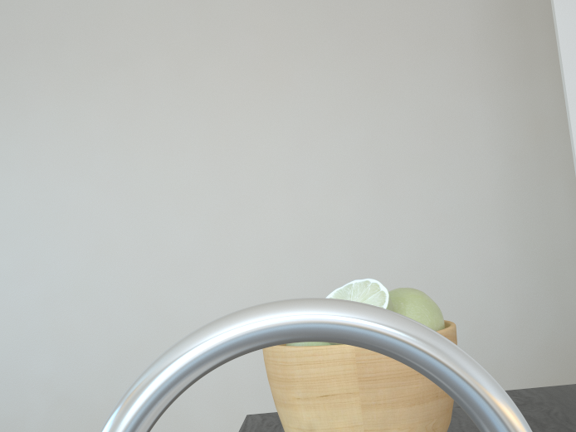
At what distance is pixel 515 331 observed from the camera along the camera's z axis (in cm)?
328

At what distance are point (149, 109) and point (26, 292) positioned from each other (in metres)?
1.01

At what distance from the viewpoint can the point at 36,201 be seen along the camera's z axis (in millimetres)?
3428

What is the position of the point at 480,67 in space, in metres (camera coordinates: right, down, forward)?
(0.89, -0.69, 3.35)

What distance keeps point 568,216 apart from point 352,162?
1005mm

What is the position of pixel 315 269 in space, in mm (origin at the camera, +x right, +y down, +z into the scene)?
(126, 243, 3344)

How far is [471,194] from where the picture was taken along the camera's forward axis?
10.9ft

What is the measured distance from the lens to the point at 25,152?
3.44 metres

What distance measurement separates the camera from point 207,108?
3.41 meters

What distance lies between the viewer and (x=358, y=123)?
11.0 ft

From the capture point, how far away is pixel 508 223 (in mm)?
3308

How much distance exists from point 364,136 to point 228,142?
63 centimetres

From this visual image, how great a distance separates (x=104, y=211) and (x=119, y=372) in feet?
2.41

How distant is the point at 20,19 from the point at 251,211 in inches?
56.7

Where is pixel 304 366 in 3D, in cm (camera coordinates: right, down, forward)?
(2, 14, 71)

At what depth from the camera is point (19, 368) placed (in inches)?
134

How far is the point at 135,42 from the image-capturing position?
3.44m

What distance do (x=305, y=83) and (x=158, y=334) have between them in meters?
1.33
